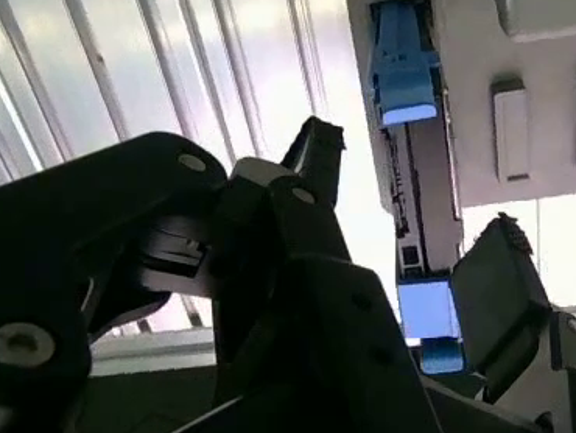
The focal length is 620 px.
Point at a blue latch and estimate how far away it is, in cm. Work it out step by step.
Location: (402, 66)
Opposite edges: (372, 63), (437, 61)
Size in pixels = √((437 - 372)² + (63 - 61)²) = 65 px
Physical size ≈ 2.2 cm
Distance from the camera = focal length · physical size / size in pixels = 620 · 2.2 / 65 = 21.0 cm
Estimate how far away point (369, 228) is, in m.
0.399
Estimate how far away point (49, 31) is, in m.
0.339
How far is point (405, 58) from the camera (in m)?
0.208
